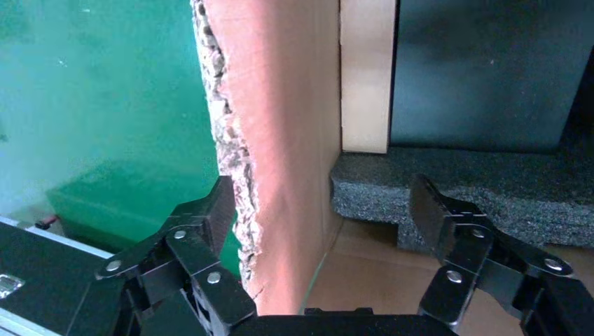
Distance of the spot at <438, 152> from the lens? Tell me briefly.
The camera is 32.2cm from the spot at <438, 152>.

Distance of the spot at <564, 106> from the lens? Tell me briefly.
The camera is 27.4cm from the spot at <564, 106>.

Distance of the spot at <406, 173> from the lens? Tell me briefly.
The camera is 30.1cm from the spot at <406, 173>.

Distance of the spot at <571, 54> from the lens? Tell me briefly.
The camera is 25.7cm from the spot at <571, 54>.

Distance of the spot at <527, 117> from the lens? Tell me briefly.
The camera is 28.6cm from the spot at <527, 117>.

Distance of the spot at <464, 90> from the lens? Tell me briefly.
The camera is 29.3cm from the spot at <464, 90>.

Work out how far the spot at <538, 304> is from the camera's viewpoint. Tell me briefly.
It's roughly 9.2cm from the lens.

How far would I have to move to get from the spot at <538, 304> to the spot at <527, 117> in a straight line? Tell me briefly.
About 26.0cm.

